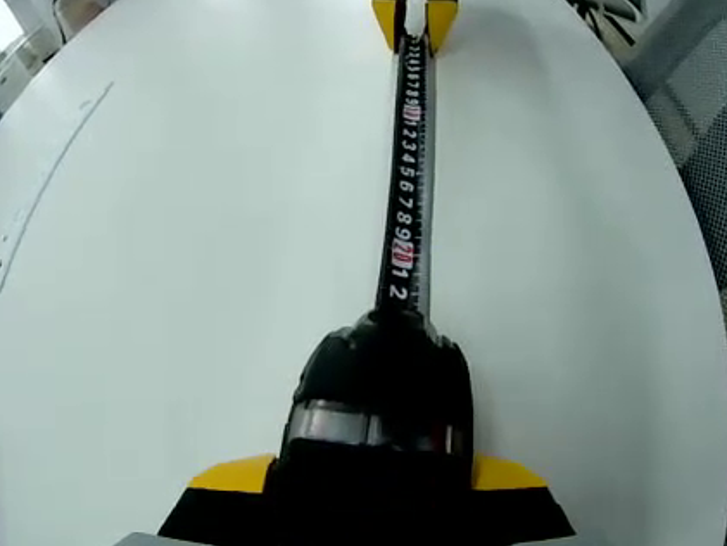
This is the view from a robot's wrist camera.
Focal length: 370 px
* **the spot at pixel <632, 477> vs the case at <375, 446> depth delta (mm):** 44
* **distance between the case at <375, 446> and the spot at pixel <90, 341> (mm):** 214
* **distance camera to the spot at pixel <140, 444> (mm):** 157
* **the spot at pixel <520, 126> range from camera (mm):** 217
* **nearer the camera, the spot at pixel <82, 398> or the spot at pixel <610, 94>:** spot at pixel <82, 398>
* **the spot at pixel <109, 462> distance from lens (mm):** 154
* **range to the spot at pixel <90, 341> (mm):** 189
